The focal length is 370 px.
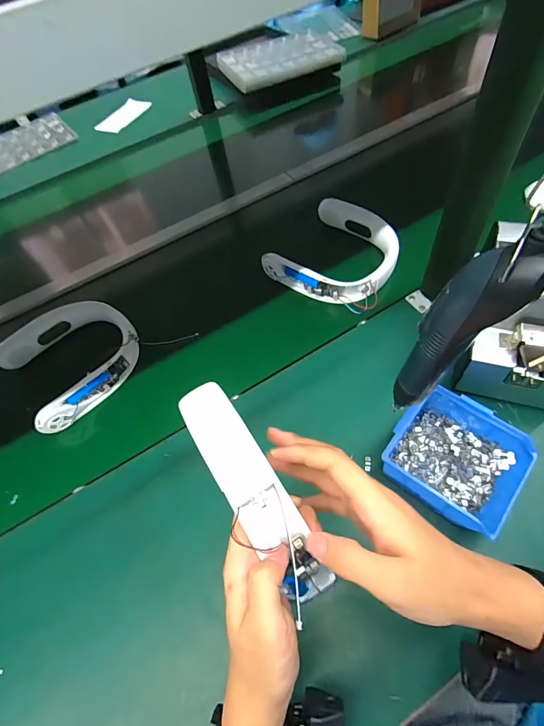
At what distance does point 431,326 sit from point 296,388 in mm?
291

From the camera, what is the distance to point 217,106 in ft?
3.711

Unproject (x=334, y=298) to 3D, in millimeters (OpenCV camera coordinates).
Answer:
(109, -112, 636)

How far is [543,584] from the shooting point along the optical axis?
0.904 feet

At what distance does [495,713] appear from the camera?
43.3 cm

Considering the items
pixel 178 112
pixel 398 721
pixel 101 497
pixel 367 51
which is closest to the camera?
pixel 398 721

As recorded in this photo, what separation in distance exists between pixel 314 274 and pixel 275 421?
0.261 metres

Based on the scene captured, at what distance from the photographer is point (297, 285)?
0.659 metres

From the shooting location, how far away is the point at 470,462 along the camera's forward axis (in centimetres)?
44.9

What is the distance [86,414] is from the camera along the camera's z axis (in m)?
0.594

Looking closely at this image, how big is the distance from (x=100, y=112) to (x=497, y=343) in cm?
137.4

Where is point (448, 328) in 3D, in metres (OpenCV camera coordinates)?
(0.122, -0.024, 0.253)

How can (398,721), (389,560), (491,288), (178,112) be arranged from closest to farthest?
(491,288)
(389,560)
(398,721)
(178,112)

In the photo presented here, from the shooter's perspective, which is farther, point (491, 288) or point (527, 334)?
point (527, 334)

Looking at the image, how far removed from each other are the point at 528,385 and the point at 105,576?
574 mm

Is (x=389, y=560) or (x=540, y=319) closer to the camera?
(x=389, y=560)

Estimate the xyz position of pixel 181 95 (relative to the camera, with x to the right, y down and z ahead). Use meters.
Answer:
(-0.294, -0.870, 1.188)

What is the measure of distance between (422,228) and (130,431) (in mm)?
687

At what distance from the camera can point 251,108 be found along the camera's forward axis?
1238 mm

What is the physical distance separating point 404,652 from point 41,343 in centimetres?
68.6

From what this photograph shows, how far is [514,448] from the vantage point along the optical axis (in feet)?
1.429

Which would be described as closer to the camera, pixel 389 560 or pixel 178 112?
pixel 389 560

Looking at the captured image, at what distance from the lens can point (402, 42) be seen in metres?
1.273
